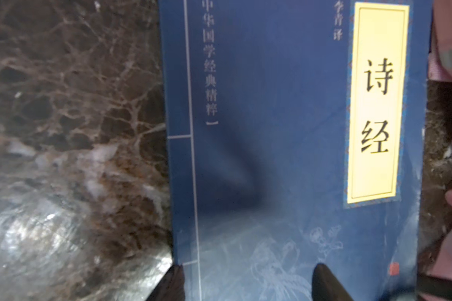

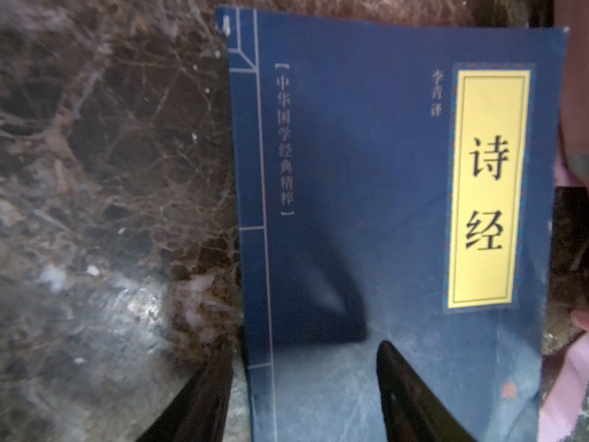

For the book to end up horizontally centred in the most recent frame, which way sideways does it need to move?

Left

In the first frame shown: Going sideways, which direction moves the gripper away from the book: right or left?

Left

